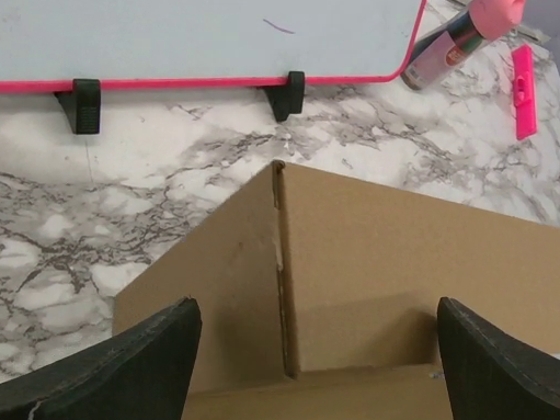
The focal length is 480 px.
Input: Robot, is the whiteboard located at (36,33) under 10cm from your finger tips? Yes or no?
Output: No.
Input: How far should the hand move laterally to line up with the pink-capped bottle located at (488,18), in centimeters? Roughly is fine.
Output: Right 14cm.
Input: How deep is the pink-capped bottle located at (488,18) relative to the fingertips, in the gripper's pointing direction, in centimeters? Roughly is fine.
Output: 35cm.
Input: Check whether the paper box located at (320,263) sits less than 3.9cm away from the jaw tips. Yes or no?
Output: Yes.
